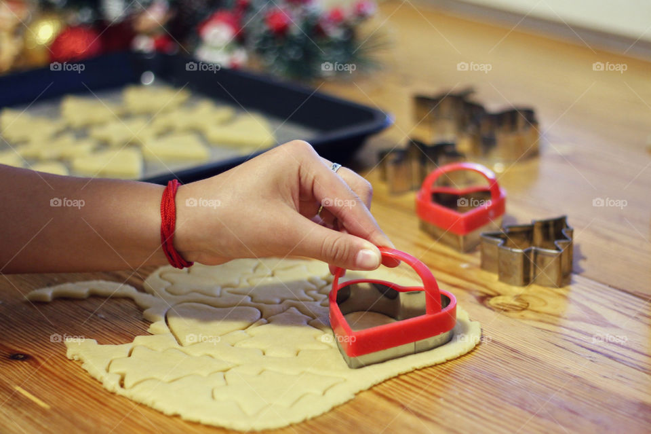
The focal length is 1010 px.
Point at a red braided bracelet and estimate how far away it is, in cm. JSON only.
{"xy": [170, 225], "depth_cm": 58.6}
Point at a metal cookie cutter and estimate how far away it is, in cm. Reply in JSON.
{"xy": [401, 309], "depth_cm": 59.4}
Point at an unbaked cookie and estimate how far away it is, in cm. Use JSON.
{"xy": [110, 164], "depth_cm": 80.9}
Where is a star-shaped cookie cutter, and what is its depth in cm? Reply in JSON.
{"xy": [530, 252], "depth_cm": 62.5}
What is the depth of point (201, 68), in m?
0.95
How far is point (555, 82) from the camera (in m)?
0.94
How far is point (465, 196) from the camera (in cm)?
70.5
